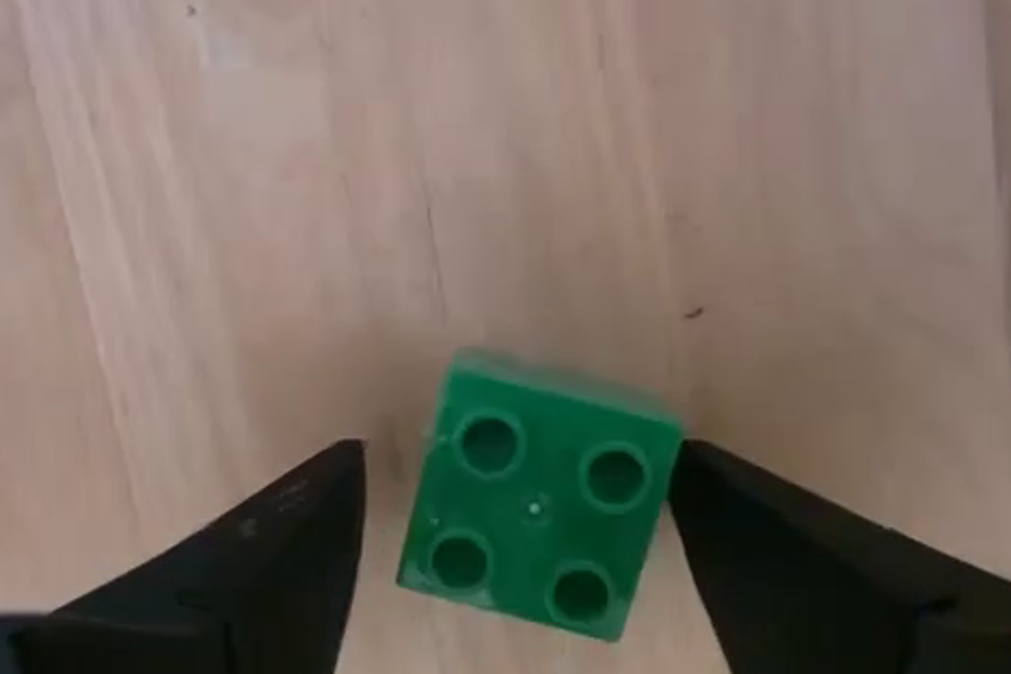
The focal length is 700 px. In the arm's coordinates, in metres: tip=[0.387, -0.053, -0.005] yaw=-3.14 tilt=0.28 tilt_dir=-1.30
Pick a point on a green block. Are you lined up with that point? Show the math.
Green block: pixel (554, 443)
Spot straight below the gripper: (526, 482)
Gap right in the picture ≈ 0.004 m
Gap up in the picture ≈ 0.007 m
Picture right, in the arm's axes = (cos(yaw), sin(yaw)) = (cos(-3.14), sin(-3.14)) = (-1.000, -0.002)
Picture up, in the arm's axes = (-sin(yaw), cos(yaw)) = (0.002, -1.000)
Move = gap right * picture right + gap up * picture up = 0.004 * (-1.000, -0.002) + 0.007 * (0.002, -1.000) = (-0.004, -0.007) m
Goal = tip + move = (0.387, -0.053) + (-0.004, -0.007) = (0.383, -0.060) m
Distance to move = sqrt((-0.004)^2 + (-0.007)^2) = 0.008 m
Lined up (within 0.02 m)? 0.008 < 0.02, so yes
